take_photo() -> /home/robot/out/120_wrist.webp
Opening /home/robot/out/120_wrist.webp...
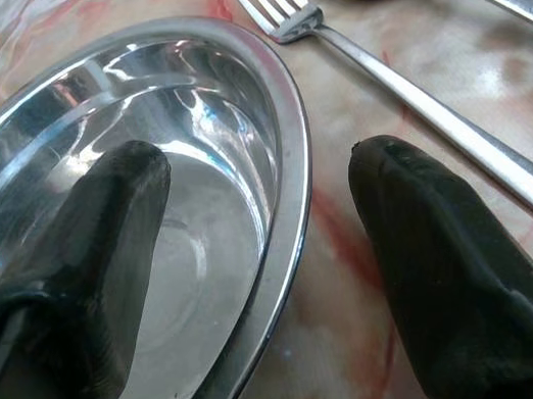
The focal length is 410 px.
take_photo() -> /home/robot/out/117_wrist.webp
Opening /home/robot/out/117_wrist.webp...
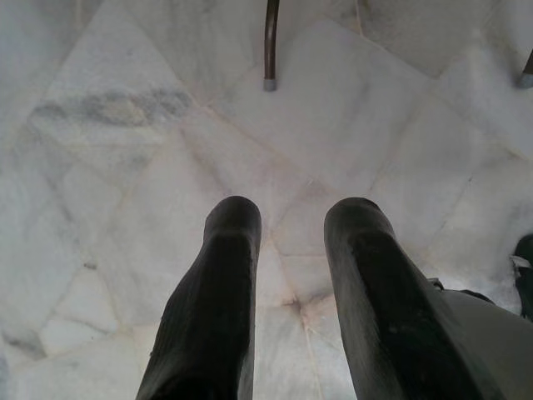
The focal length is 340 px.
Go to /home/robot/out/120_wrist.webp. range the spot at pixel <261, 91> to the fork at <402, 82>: 4.8cm
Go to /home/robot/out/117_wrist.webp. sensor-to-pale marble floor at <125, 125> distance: 70.8cm
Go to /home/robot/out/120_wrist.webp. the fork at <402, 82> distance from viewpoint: 12.7cm
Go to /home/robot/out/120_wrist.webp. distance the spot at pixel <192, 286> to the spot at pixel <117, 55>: 8.6cm
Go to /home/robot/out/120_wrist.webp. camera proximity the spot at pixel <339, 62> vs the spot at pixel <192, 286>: The spot at pixel <192, 286>
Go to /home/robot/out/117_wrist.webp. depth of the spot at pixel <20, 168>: 75.9cm
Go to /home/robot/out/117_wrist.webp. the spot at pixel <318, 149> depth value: 63.1cm
